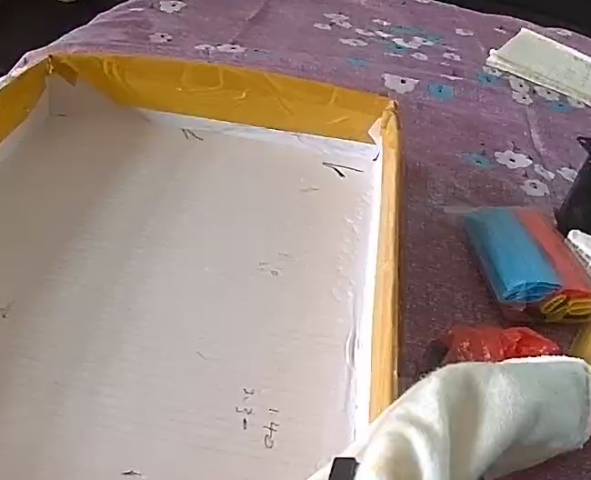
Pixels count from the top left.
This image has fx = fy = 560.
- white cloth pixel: (465, 427)
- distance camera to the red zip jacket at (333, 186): No red zip jacket visible
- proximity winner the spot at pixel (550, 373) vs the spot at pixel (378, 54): The spot at pixel (550, 373)
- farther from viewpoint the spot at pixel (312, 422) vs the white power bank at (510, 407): Can't see any white power bank
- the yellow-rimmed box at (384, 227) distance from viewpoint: 9.2 inches
